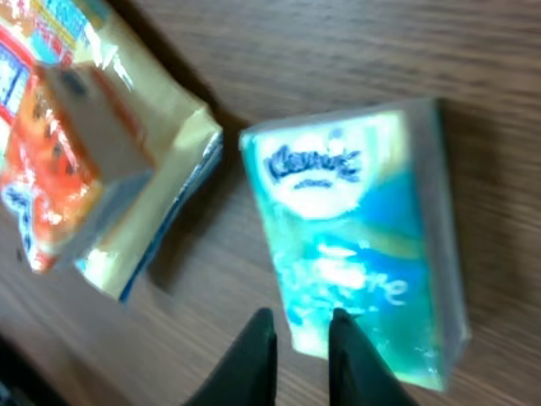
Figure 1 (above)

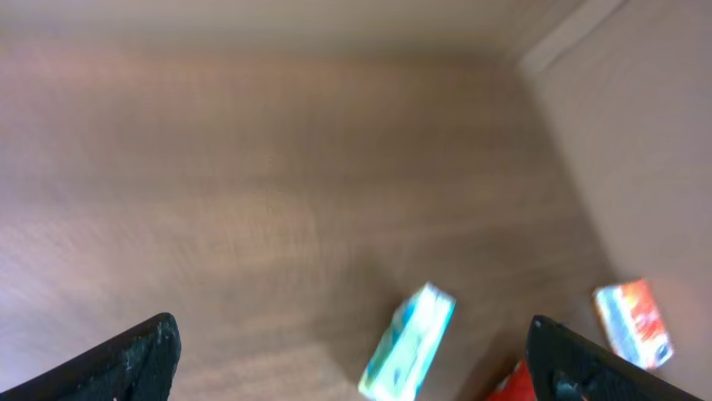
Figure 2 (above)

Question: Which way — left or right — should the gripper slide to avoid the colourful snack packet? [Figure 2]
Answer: Left

